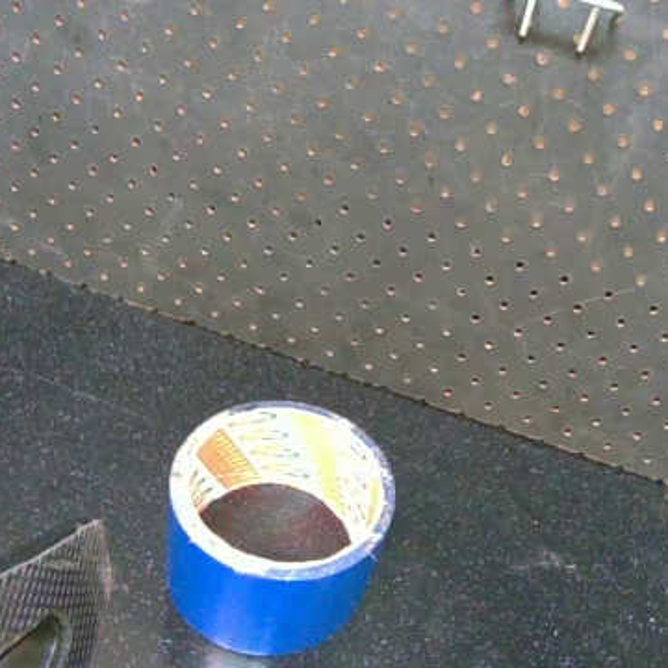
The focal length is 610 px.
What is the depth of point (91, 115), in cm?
35.0
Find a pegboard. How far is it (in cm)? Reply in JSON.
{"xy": [628, 242], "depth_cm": 31.9}
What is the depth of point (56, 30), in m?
0.33
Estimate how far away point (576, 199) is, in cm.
31.6
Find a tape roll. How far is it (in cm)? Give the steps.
Location: (269, 592)
Edges: (169, 528), (386, 528)
Size in pixels = 386 - 169 = 217 px
Actual size ≈ 8.0 cm
Distance = focal length × actual size / size in pixels = 610 × 8.0 / 217 = 22.5 cm
